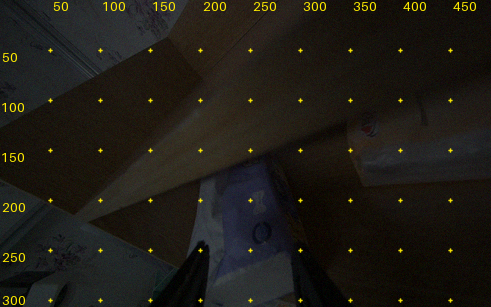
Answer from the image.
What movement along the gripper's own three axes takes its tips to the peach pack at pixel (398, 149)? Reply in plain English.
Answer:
You'd move 10.4 centimetres to the right, 3.7 centimetres up and 4.6 centimetres forward.
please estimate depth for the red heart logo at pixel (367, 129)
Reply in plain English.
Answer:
13.2 centimetres or so.
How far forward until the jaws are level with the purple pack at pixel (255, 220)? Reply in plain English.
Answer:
3.3 centimetres along the approach axis.
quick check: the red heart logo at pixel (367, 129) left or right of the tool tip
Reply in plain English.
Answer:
Right.
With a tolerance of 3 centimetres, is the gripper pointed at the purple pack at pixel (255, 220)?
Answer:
Yes
